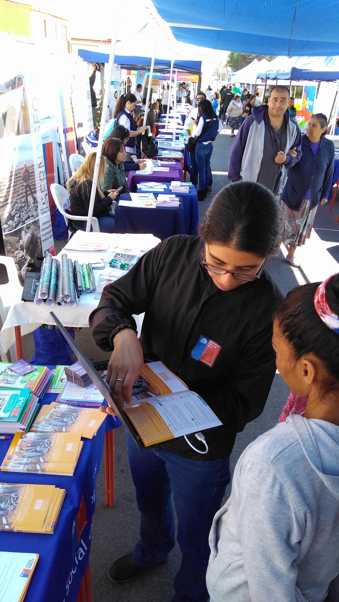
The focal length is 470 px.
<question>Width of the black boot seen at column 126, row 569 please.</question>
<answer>8.3 cm</answer>
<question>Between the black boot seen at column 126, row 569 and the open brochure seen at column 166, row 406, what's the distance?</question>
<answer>79.8 cm</answer>
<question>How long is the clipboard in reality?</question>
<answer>35.4 cm</answer>
